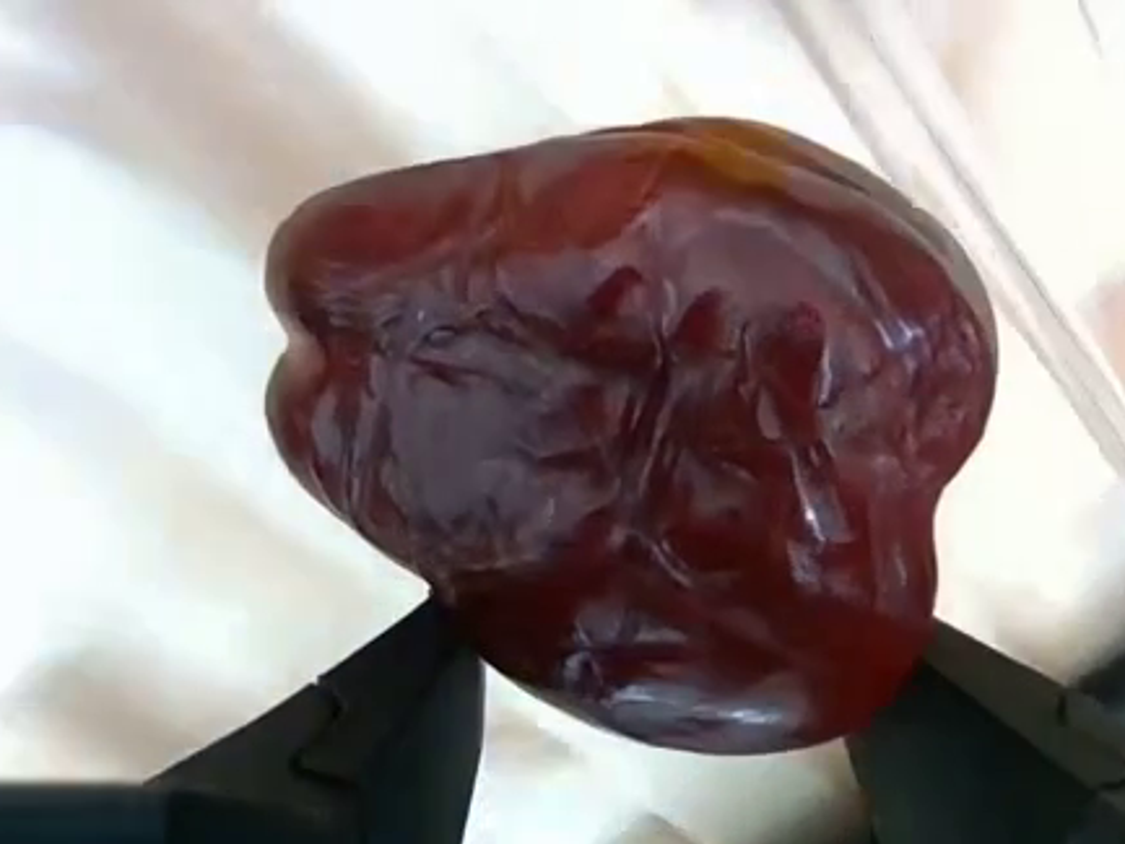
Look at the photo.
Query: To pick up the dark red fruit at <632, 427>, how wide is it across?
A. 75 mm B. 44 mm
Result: A.
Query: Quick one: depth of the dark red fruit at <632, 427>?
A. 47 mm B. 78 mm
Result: B.
